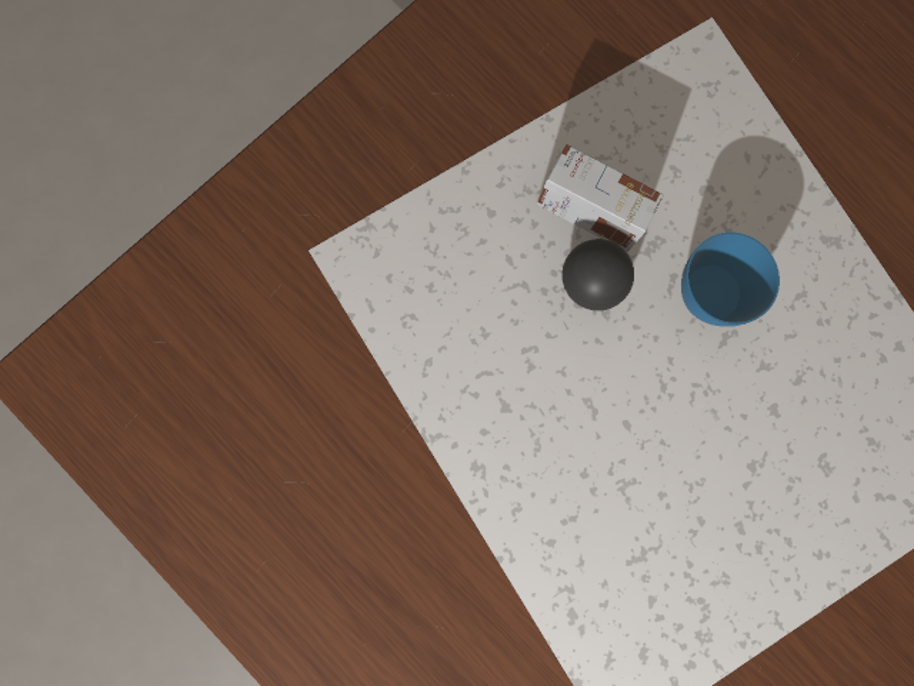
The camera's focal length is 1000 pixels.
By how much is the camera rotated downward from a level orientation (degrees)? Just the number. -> 80
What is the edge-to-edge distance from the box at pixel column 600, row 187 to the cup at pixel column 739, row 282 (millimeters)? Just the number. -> 40
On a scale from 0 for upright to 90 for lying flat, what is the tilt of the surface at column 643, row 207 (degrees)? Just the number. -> 90
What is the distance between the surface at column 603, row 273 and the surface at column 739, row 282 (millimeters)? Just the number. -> 132
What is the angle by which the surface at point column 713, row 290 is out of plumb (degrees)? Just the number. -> 90
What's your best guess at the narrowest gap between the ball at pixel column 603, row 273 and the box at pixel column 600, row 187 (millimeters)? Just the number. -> 9
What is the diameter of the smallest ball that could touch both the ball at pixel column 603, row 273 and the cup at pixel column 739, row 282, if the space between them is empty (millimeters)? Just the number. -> 37
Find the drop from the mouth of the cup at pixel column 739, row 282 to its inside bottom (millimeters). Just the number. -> 55
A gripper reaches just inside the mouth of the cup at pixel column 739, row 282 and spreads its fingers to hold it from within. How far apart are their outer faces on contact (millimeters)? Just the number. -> 69
